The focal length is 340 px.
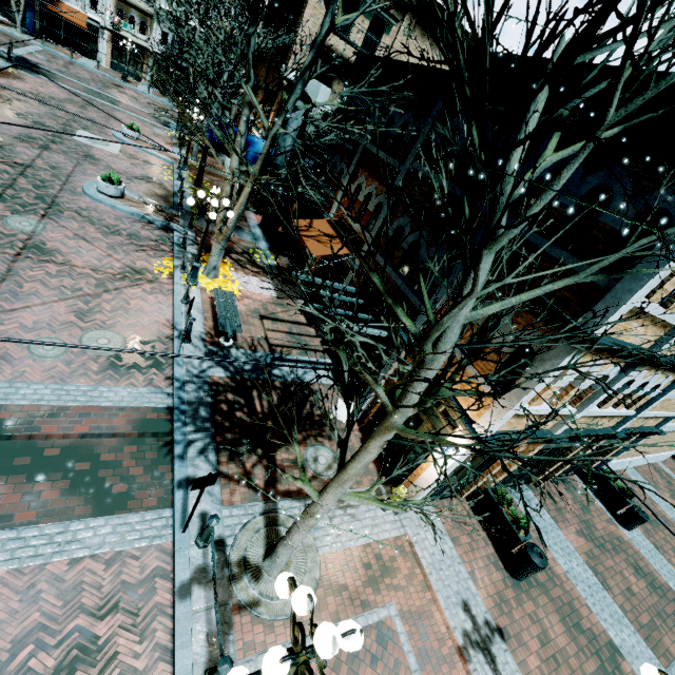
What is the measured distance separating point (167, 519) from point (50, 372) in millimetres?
4402

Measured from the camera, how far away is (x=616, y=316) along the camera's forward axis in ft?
17.8

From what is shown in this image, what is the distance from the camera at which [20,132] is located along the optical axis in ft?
52.5

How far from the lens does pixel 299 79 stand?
9.23 m

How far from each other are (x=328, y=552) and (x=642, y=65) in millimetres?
8372

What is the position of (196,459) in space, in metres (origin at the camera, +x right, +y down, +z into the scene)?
(-3.13, 2.71, 7.51)

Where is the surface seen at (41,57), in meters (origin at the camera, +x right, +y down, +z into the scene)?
(-24.31, -23.01, 27.73)

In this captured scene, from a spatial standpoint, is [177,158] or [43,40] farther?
[43,40]

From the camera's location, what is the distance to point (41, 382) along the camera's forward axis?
7.43 metres

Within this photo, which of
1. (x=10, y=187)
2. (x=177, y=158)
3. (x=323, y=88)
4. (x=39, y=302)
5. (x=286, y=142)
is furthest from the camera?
(x=177, y=158)

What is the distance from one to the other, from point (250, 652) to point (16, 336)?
331 inches

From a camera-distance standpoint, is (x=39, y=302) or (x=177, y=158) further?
(x=177, y=158)

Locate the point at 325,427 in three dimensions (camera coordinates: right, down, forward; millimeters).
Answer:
(-359, 2672, 10000)

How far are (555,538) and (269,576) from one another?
31.1 ft

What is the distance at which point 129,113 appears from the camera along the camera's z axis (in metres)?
26.6

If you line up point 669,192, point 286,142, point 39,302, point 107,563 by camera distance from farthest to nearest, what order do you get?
1. point 286,142
2. point 39,302
3. point 107,563
4. point 669,192

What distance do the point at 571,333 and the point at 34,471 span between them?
28.6 feet

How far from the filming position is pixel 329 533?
24.8 feet

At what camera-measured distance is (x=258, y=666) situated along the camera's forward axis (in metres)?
5.38

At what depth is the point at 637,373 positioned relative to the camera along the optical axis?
809 centimetres

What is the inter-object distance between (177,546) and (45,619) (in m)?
1.82

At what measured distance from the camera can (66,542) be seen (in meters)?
5.59

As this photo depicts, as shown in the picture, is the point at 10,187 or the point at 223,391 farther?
the point at 10,187
